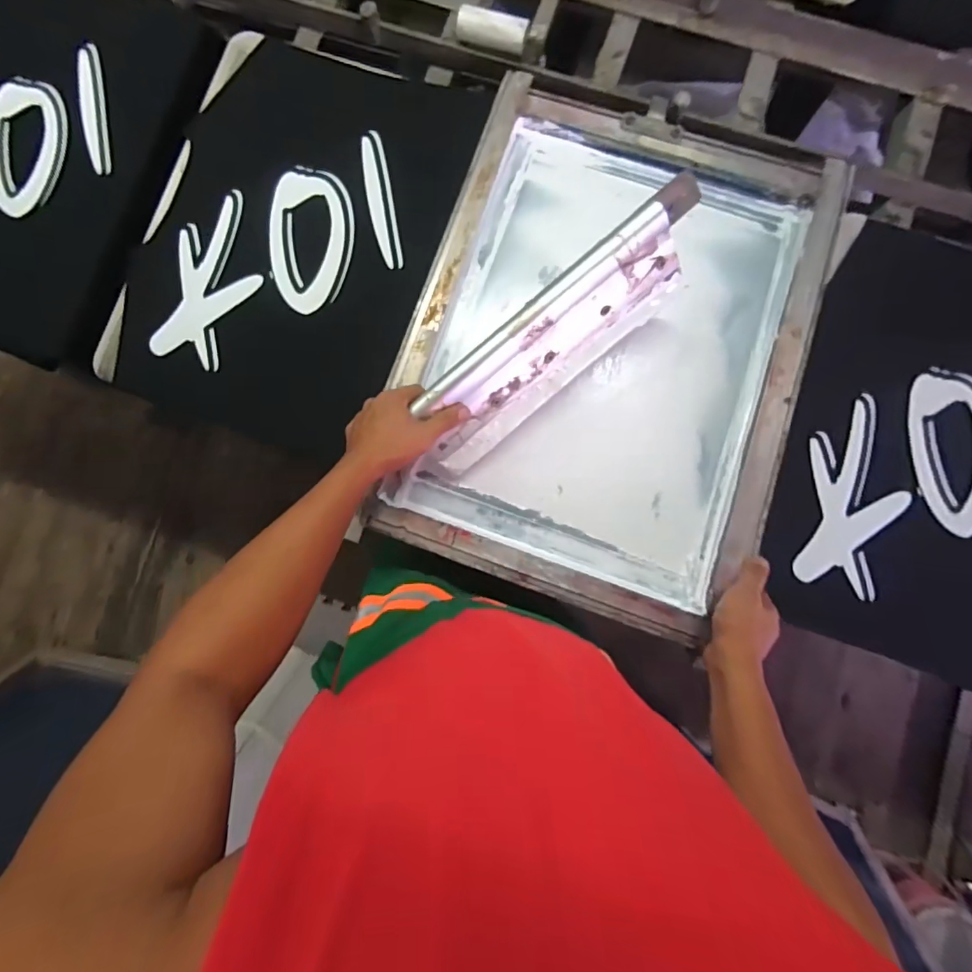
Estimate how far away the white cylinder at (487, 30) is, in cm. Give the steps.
Edge pixels: (455, 22), (526, 39)
Real size ≈ 10.8 cm
Apparent size = sqrt((526 - 455)^2 + (39 - 22)^2) = 73 px
Focal length ≈ 500 px
Distance = focal length * real size / apparent size = 500 * 10.8 / 73 = 74.0 cm
